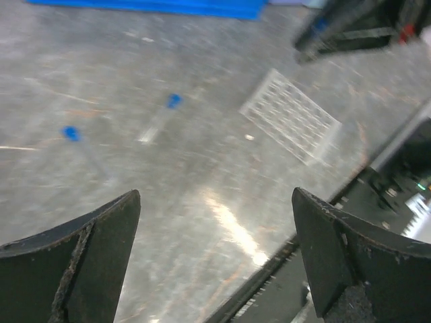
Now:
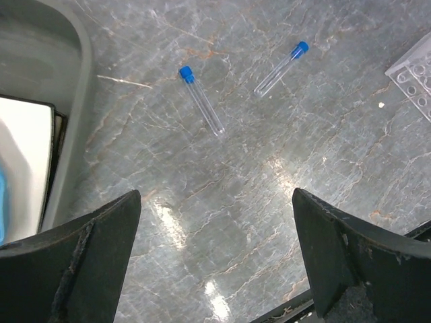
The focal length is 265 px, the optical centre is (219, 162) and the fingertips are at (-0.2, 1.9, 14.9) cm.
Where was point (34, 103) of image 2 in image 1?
out of view
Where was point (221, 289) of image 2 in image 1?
out of view
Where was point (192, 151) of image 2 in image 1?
[85, 203]
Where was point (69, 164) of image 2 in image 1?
out of view
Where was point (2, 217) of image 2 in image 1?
out of view
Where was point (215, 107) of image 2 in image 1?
[103, 159]
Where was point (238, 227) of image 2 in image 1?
[141, 267]
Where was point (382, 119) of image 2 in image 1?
[252, 148]
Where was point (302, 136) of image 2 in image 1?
[187, 173]
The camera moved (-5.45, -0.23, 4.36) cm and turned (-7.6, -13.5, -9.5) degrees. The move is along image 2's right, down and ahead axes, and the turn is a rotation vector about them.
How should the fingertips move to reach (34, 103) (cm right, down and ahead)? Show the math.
Match in image 1: out of view, so can't triangulate
Depth by eye ≈ 25.3 cm
Right of the camera ≈ -18.0 cm
Down from the camera ≈ -5.7 cm
Offset = (right, down, depth) − fingertips = (-18.0, -5.7, 25.3) − (-0.2, 1.9, 14.9) = (-17.8, -7.6, 10.4) cm
Would closing now pinch that exact spot? no
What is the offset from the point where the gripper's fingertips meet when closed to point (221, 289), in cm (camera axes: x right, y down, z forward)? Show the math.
Match in image 1: out of view, so can't triangulate
Depth by eye ≈ 29.6 cm
Right of the camera = (x − centre x) × depth ÷ focal length = (221 − 219) × 29.6 ÷ 265 = 0.2 cm
Down from the camera = (y − centre y) × depth ÷ focal length = (289 − 162) × 29.6 ÷ 265 = 14.2 cm
Offset = (right, down, depth) − fingertips = (0.2, 14.2, 29.6) − (-0.2, 1.9, 14.9) = (0.4, 12.3, 14.7) cm
Would closing now pinch that exact spot? no
